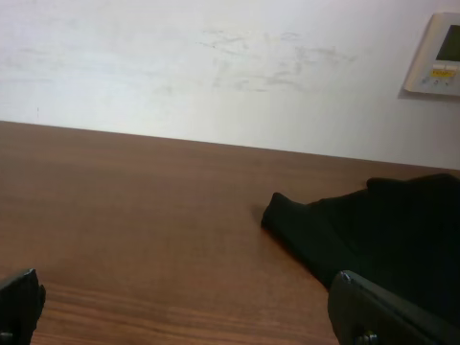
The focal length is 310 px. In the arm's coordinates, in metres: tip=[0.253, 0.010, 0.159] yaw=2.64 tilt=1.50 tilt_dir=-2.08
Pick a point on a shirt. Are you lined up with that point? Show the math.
Shirt: at (400, 239)
Where the gripper would land if lowered straight down: below the picture
Gap right in the picture ≈ 0.290 m
Gap up in the picture ≈ 0.243 m
Picture right, in the arm's axes = (cos(yaw), sin(yaw)) = (cos(2.64), sin(2.64)) = (-0.877, 0.481)
Picture up, in the arm's axes = (-sin(yaw), cos(yaw)) = (-0.481, -0.877)
Move = gap right · picture right + gap up · picture up = 0.290 · (-0.877, 0.481) + 0.243 · (-0.481, -0.877) = (-0.371, -0.074) m
Goal = tip + move = (0.253, 0.010) + (-0.371, -0.074) = (-0.118, -0.064) m
Distance to move = √((-0.371)² + (-0.074)²) = 0.378 m
Lined up (within 0.02 m)? 0.378 ≥ 0.02, so no
